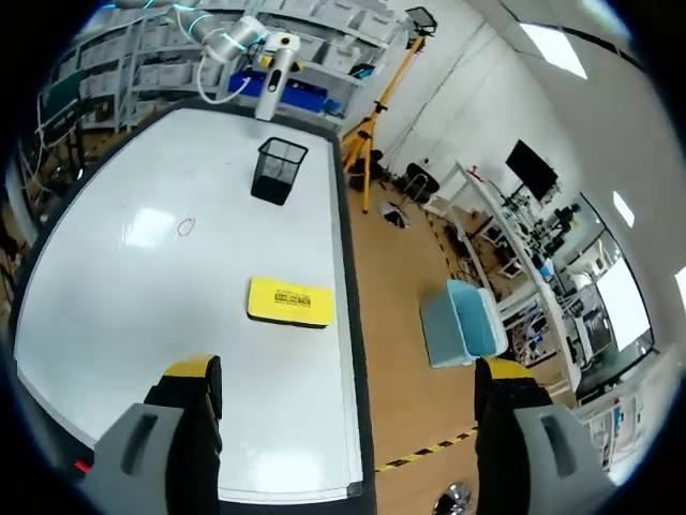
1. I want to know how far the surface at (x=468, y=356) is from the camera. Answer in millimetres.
1032 mm
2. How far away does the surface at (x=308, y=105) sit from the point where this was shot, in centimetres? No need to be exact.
153 cm
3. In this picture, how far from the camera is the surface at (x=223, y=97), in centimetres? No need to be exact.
134 cm
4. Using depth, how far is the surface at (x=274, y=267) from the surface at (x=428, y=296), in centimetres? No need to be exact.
155 cm
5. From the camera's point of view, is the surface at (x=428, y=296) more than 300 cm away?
No
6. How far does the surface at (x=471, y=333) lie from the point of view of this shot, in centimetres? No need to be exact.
136 cm
